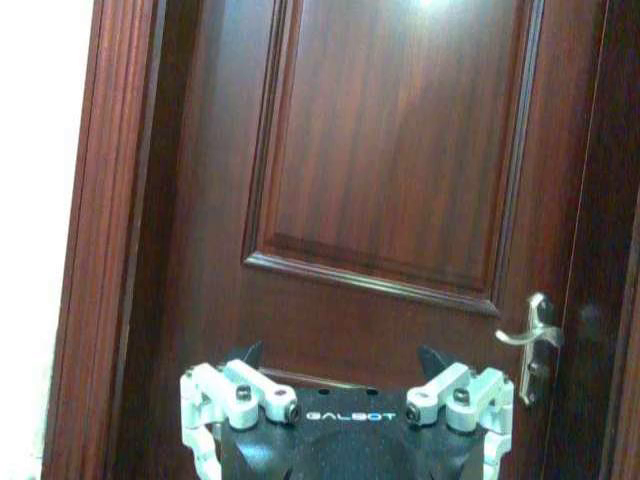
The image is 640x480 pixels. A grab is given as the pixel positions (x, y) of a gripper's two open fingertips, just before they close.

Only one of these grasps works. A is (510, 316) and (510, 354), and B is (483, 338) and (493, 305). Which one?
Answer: A

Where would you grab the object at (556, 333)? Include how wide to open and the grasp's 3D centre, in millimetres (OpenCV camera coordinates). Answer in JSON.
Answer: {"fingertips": [[517, 346], [518, 318]], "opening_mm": 36, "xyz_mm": [326, 113, 541]}

